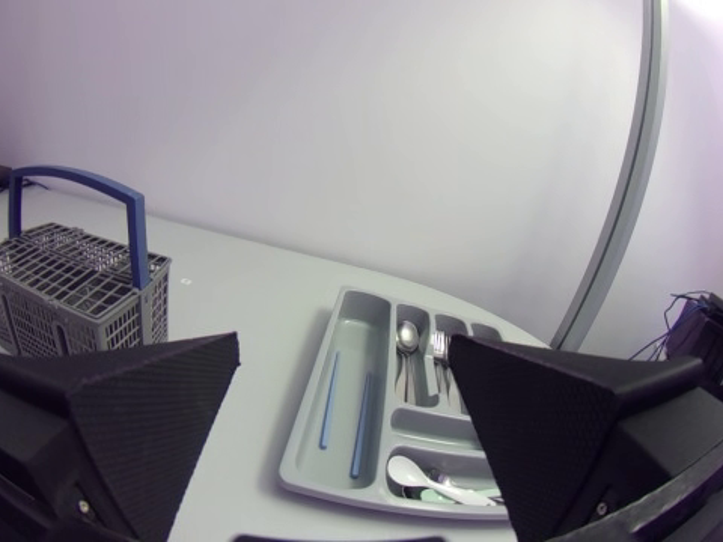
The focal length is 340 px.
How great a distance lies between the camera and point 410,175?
2.481 feet

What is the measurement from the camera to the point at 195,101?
66.7 cm

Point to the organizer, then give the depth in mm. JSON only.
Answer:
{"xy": [369, 322], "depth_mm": 563}

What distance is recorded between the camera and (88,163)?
2.291ft

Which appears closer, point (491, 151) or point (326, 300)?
point (326, 300)

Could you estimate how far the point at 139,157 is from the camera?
70.8 centimetres

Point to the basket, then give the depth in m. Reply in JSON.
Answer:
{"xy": [68, 286], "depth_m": 0.230}

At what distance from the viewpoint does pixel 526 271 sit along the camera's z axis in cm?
85.2

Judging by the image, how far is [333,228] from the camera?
0.799 m

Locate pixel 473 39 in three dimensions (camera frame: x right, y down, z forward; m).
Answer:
(0.268, -0.531, 0.632)

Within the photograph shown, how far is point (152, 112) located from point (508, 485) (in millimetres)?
926

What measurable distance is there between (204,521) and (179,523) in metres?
0.021

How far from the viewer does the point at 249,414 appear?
330 millimetres

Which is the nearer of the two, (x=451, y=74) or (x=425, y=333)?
(x=425, y=333)

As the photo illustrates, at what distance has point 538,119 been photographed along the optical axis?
0.703 meters

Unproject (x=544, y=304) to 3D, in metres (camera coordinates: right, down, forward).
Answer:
(0.530, 0.103, 0.890)

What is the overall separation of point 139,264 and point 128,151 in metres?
0.667

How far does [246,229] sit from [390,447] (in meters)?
0.644
